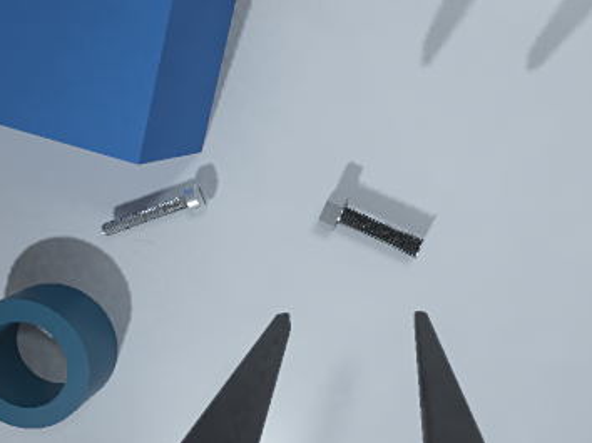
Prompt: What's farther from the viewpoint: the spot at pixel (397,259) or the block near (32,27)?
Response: the spot at pixel (397,259)

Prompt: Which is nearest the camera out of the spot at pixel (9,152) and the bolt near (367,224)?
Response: the bolt near (367,224)

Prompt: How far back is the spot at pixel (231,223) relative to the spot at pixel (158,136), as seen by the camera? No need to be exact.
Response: 40 millimeters

